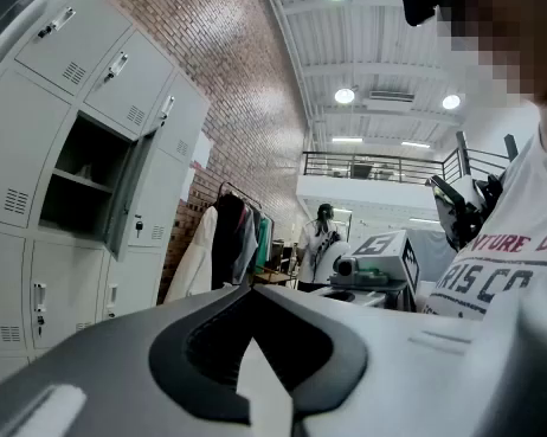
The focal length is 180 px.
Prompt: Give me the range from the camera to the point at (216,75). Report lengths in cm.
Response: Maybe 142.3 cm.

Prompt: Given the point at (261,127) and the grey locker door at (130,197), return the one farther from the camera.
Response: The point at (261,127) is farther.

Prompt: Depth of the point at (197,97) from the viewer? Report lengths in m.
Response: Its depth is about 0.813 m.

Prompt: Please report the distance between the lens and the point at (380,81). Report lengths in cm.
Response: Depth: 384.3 cm.

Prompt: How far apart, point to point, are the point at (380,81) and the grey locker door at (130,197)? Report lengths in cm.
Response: approx 609.4 cm

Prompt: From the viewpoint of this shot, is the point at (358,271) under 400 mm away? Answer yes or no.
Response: Yes.

